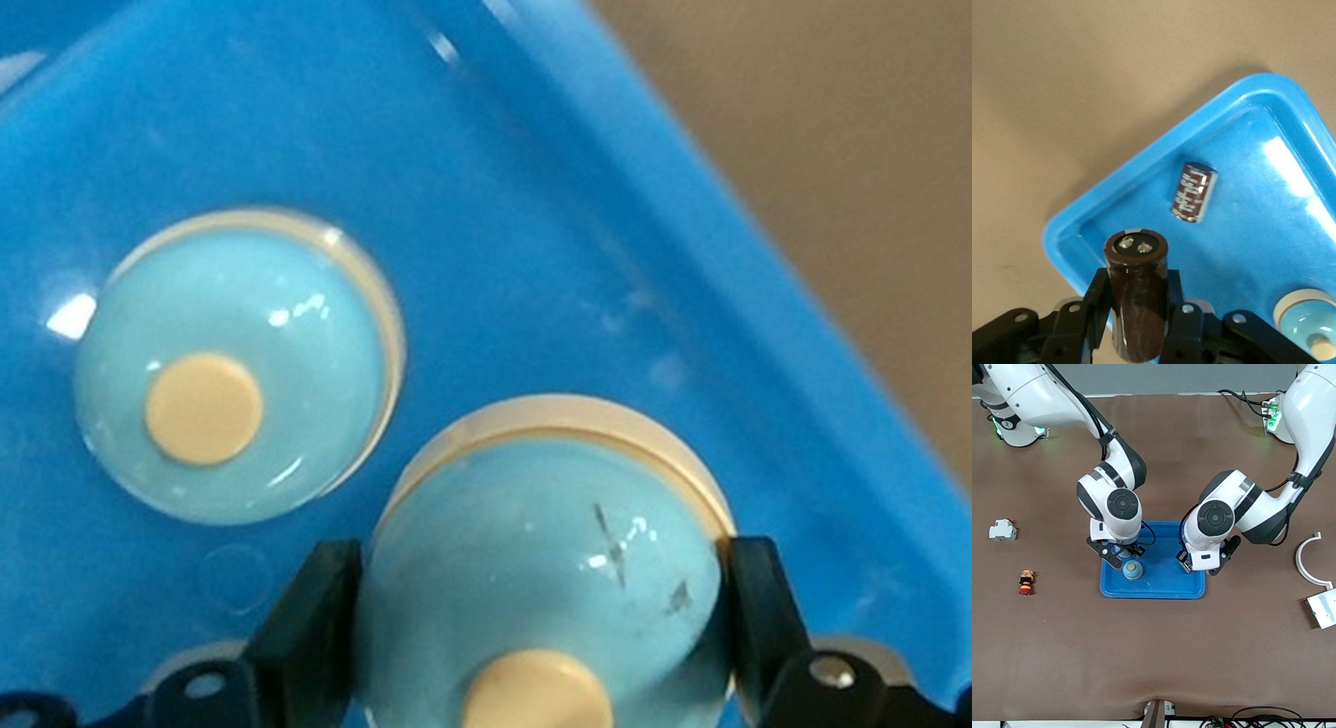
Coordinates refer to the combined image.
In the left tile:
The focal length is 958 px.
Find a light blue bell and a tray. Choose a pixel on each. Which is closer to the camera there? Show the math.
Light blue bell: pixel (542, 619), depth ≈ 12.6 cm
Tray: pixel (800, 350), depth ≈ 19.6 cm
Depths: 12.6 < 19.6
Answer: light blue bell
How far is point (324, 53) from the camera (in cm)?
20.5
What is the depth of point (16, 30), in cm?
18.2
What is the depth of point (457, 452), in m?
0.147
